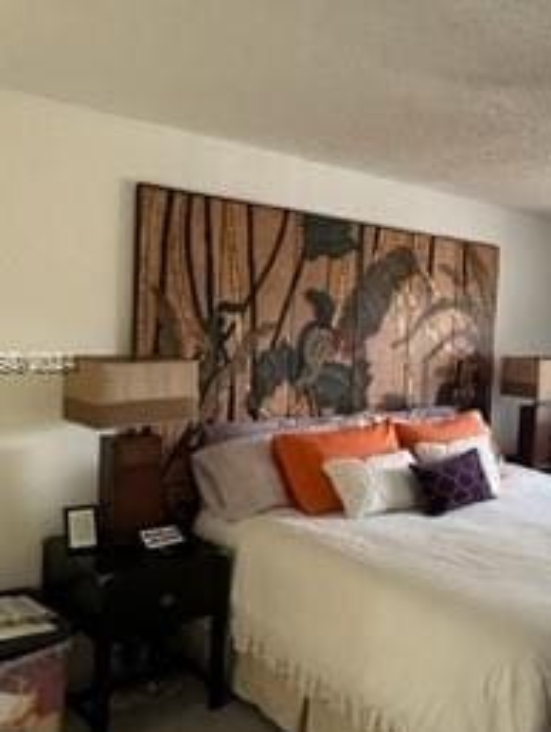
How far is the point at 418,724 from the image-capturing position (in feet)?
6.60

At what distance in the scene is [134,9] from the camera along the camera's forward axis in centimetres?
194

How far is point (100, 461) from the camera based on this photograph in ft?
10.3

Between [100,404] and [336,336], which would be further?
[336,336]

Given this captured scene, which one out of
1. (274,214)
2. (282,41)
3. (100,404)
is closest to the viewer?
(282,41)

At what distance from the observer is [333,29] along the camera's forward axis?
187cm

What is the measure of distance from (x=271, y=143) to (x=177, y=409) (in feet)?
4.09

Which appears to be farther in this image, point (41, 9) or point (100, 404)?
point (100, 404)

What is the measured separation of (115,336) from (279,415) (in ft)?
2.79

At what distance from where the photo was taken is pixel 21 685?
254 cm

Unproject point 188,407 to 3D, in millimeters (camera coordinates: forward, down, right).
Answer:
(2947, 159, -297)

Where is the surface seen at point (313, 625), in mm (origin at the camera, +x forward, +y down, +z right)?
(2452, 881, 158)

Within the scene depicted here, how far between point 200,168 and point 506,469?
219cm

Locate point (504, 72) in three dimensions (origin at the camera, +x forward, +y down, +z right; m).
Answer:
(2.00, -0.87, 0.69)

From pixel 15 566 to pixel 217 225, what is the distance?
1.58 m

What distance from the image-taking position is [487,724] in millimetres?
1835

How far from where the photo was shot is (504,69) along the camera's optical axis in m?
1.98

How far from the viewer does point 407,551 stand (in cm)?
249

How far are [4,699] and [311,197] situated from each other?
237 centimetres

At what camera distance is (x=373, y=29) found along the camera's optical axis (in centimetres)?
183

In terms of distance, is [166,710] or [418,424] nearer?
[166,710]

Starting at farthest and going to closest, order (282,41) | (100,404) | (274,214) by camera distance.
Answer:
(274,214), (100,404), (282,41)

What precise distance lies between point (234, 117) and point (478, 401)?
2.36 metres
